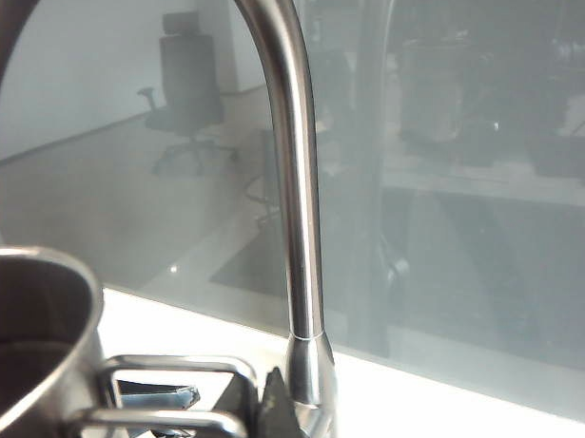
Input: Measure how far the mug at (39, 362) and the faucet pipe at (302, 210) are from each other. Give it in centimetres. Use a full sentence.
Output: A string stretched from the mug at (39, 362) to the faucet pipe at (302, 210) would measure 16.0cm.
Input: Which sits in front relative to the camera, the mug at (39, 362) or pixel (521, 61)? Use a full sentence.
Output: Measured from the camera, the closer of the mug at (39, 362) and pixel (521, 61) is the mug at (39, 362).
Input: pixel (349, 214) or pixel (158, 199) nearer to camera
Use a full sentence.
Output: Pixel (349, 214) and pixel (158, 199) differ in depth, and the closer of them is pixel (349, 214).
Input: Depth reading at the faucet pipe at (302, 210), in centimetres? Use a full sentence.
Output: The faucet pipe at (302, 210) lies at roughly 25.4cm from the camera.
Input: Is it pixel (72, 142) or pixel (345, 32) that's farther from the camera? Use a full sentence.
Output: For pixel (72, 142) versus pixel (345, 32), the deeper object is pixel (72, 142).
Input: Quick sanity check: pixel (565, 122) more than 12cm out from the camera?
Output: Yes
Input: What is the distance between the camera and pixel (156, 339), in centimetres? Use a full sentence.
Output: Pixel (156, 339) has a depth from the camera of 45.2cm.
